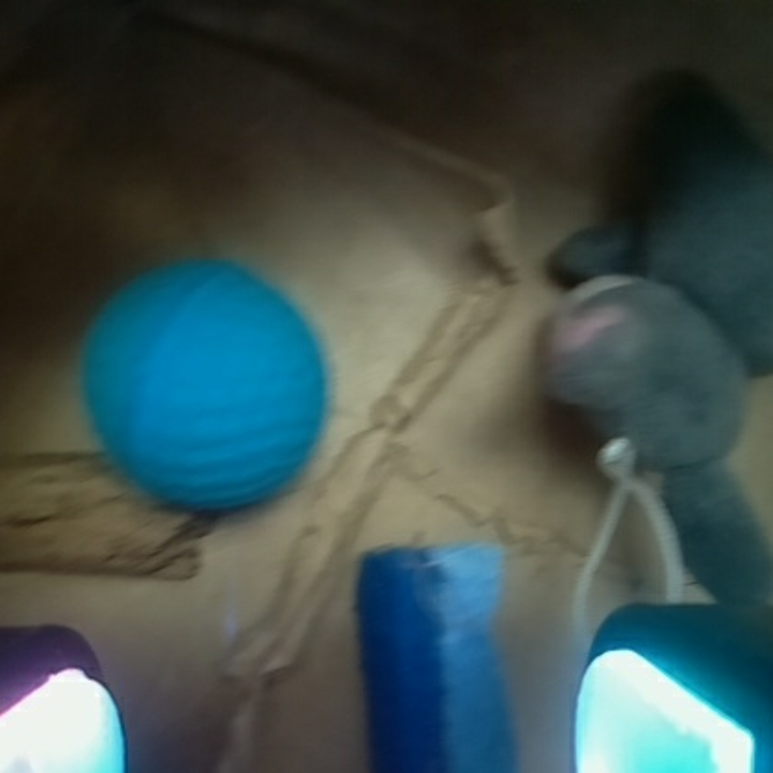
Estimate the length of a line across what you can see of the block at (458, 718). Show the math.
Real size: about 3.0 cm
Edge pixels: (367, 726), (511, 714)
Apparent size = sqrt((511 - 367)^2 + (726 - 714)^2) = 144 px
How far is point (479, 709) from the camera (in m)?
0.112
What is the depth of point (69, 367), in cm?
13.0
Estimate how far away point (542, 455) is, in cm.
13.6
